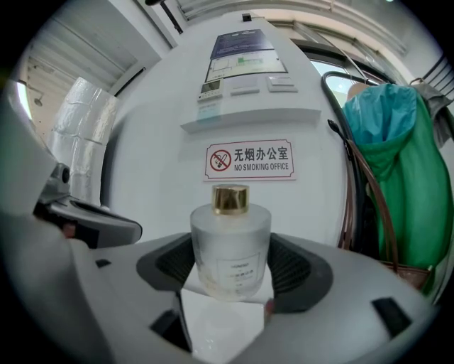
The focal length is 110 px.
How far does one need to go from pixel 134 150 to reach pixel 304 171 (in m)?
0.71

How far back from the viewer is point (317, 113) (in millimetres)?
212

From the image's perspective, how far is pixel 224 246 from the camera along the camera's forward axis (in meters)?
0.06

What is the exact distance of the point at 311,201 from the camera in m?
0.23

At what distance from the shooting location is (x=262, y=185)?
0.27m

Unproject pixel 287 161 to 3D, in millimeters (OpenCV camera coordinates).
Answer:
(152, -53, 259)

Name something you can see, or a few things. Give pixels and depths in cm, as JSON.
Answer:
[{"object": "gold cap", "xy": [230, 200], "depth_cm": 7.0}, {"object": "frosted bottle", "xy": [230, 241], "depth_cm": 5.5}]

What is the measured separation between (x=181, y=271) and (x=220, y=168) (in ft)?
0.85

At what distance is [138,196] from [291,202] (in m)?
0.57

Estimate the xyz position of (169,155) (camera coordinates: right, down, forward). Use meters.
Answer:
(-0.219, -0.092, 0.359)

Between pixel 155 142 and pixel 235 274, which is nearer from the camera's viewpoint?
pixel 235 274

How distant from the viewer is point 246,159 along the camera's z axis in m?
0.29

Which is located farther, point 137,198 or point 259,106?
point 137,198

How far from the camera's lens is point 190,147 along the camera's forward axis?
0.34m

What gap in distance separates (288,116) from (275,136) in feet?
0.23

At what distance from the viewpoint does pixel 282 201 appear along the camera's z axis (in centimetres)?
24.9

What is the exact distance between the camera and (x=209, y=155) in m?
0.32

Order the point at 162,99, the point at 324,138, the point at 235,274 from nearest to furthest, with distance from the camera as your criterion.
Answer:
the point at 235,274
the point at 324,138
the point at 162,99
